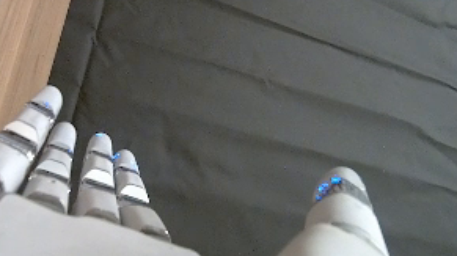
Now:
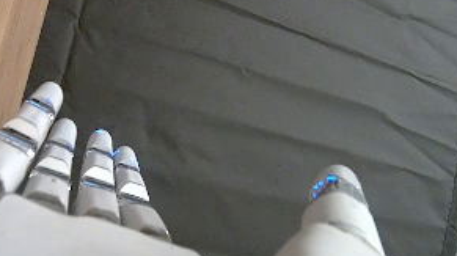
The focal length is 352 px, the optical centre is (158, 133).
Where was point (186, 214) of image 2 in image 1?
[206, 231]
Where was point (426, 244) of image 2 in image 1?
out of view
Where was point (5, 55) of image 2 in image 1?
[20, 69]
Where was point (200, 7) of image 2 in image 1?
[221, 17]
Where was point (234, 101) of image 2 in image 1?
[257, 114]
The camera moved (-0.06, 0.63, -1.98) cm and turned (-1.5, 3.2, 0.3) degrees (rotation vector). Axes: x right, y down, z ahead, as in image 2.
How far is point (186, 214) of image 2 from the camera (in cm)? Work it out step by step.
In image 1: (206, 231)
Lens distortion: small, but non-square pixels can throw off triangulation
Depth by eye ≈ 57.1 cm
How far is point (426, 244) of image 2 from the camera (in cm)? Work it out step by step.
In image 1: out of view, so can't triangulate
Depth by eye ≈ 65.7 cm
